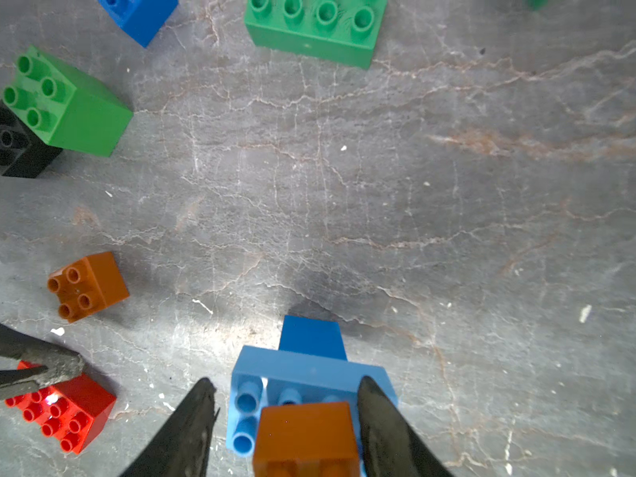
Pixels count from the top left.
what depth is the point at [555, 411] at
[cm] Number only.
15.9
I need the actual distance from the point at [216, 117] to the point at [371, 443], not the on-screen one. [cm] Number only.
15.9
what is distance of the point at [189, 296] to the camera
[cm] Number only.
16.3
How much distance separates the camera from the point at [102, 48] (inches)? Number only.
5.8
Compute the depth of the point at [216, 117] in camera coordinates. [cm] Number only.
14.9
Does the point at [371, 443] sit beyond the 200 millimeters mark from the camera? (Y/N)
N
